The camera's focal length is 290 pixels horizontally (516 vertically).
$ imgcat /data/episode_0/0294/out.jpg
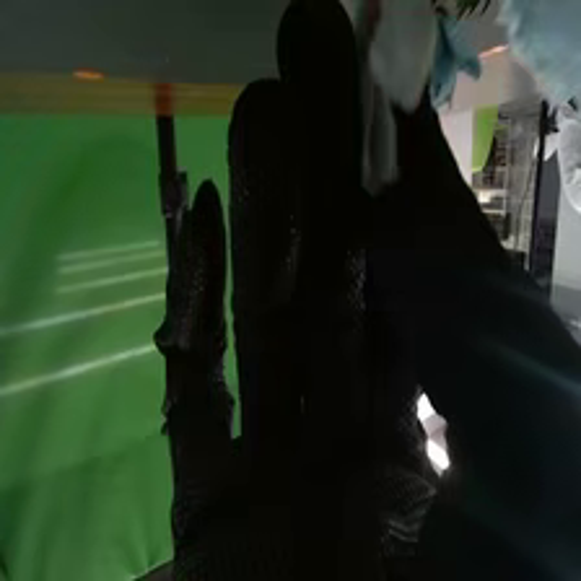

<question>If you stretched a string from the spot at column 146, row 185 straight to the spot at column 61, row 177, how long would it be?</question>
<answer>I get 271 millimetres.</answer>
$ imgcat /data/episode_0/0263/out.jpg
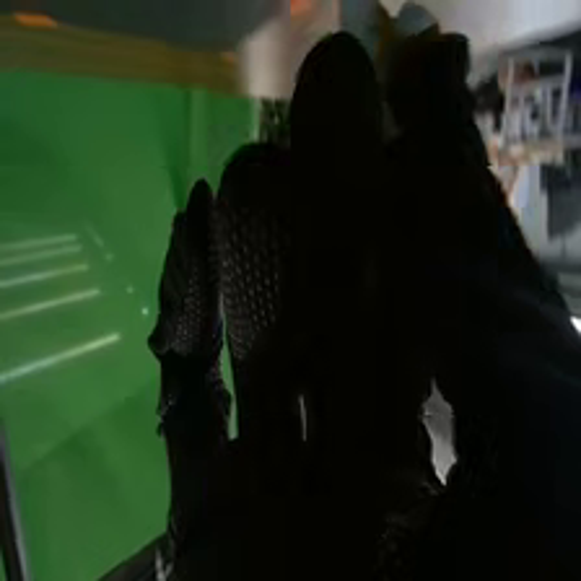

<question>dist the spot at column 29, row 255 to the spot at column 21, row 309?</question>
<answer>It's about 107 millimetres.</answer>
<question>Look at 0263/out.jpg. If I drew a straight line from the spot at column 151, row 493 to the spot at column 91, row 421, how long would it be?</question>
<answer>About 332 millimetres apart.</answer>
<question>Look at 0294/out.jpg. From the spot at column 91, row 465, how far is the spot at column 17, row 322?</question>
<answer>Best guess: 390 millimetres.</answer>
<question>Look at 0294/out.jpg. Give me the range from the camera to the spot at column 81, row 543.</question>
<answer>About 1145 millimetres from the camera.</answer>
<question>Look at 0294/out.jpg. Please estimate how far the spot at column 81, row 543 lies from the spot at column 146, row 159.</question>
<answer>roughly 889 millimetres</answer>
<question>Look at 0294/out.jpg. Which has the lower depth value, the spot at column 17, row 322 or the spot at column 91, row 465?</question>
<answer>The spot at column 17, row 322 is closer to the camera.</answer>
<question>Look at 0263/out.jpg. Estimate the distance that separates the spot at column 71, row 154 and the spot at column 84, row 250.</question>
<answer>I get 194 millimetres.</answer>
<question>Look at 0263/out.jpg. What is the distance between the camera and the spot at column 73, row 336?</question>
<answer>That's 1083 millimetres.</answer>
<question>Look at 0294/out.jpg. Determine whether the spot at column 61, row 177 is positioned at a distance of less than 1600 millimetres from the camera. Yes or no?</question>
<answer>yes</answer>
